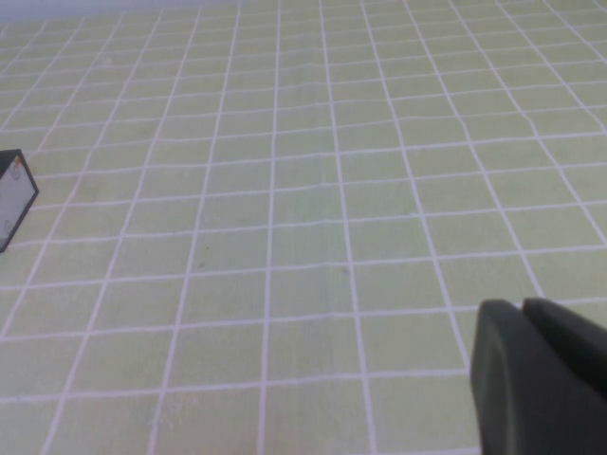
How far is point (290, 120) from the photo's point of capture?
0.501 metres

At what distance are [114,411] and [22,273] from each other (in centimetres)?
13.9

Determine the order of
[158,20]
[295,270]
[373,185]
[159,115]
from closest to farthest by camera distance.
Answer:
[295,270] → [373,185] → [159,115] → [158,20]

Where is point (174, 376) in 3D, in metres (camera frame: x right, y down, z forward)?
(-0.066, 0.072, 0.303)

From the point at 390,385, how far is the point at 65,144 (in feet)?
1.184

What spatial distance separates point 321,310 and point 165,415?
10.1cm

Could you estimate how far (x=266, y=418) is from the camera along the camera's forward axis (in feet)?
0.916

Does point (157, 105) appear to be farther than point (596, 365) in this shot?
Yes

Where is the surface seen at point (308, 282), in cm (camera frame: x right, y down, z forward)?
(0.4, 2.6, 34.7)

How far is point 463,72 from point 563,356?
0.497 meters

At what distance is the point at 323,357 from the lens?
30.4 centimetres

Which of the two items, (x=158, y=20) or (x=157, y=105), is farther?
(x=158, y=20)

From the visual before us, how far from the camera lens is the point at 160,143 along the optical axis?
49.0 cm

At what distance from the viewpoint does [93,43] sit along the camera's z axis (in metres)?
0.681

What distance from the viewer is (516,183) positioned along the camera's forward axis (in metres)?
0.406

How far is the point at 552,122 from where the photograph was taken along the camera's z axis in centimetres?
46.2

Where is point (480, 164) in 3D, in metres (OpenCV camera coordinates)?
(0.132, -0.056, 0.427)

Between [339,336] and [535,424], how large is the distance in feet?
0.799

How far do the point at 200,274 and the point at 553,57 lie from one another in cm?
40.6

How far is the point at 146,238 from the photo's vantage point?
0.393 meters

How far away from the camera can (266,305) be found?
0.336 m

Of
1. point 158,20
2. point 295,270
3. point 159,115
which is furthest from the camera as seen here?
point 158,20

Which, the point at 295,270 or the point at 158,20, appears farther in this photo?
the point at 158,20
